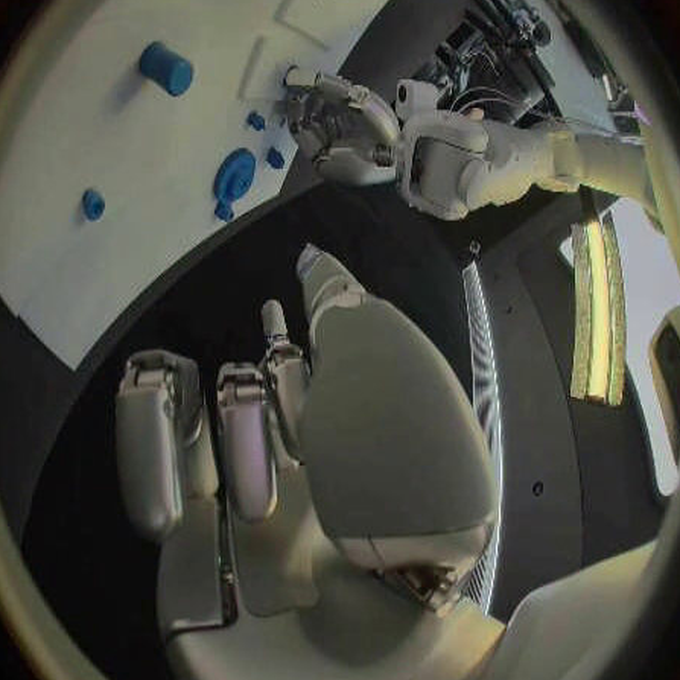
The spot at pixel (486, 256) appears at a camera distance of 222.9 centimetres.
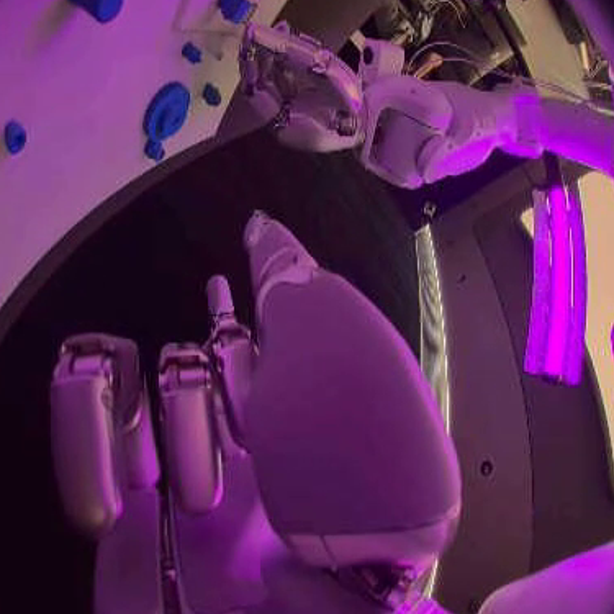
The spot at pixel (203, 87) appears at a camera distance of 20.8 centimetres.
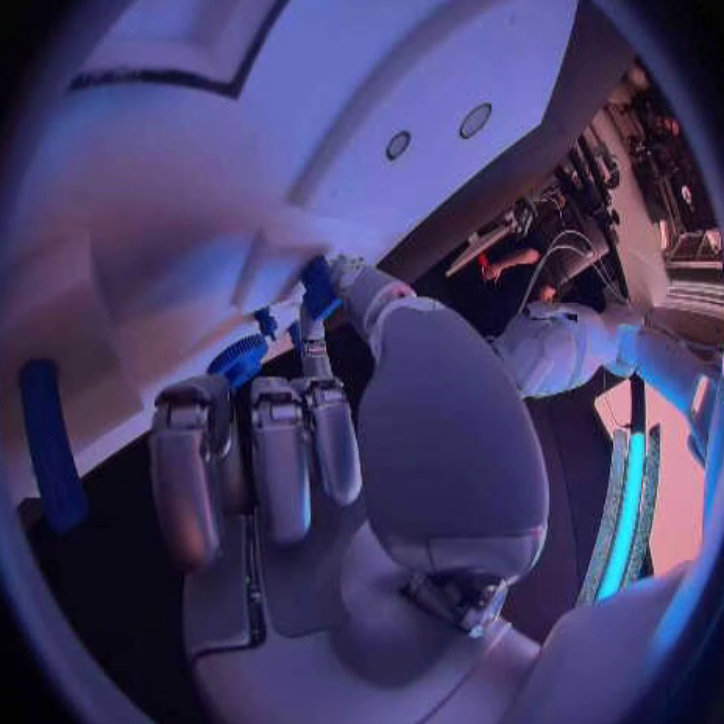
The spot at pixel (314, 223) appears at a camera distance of 9.3 centimetres.
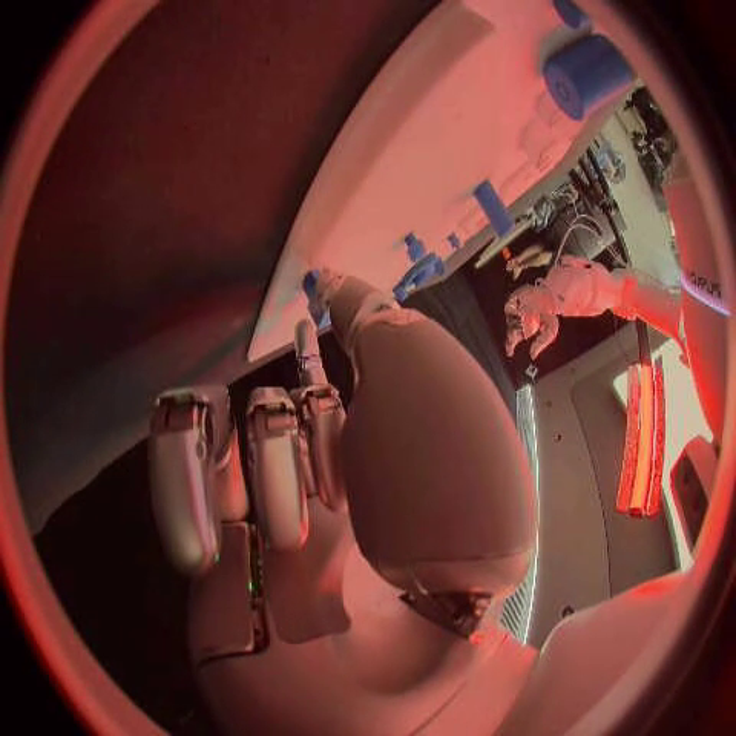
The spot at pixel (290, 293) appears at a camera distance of 12.6 centimetres.
